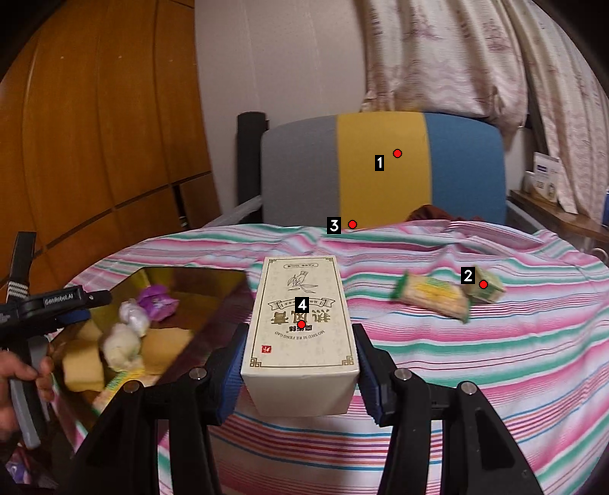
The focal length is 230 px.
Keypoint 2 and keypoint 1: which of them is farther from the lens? keypoint 1
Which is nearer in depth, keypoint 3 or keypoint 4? keypoint 4
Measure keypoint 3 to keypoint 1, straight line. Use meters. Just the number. 0.353
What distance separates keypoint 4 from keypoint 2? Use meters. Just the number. 0.262
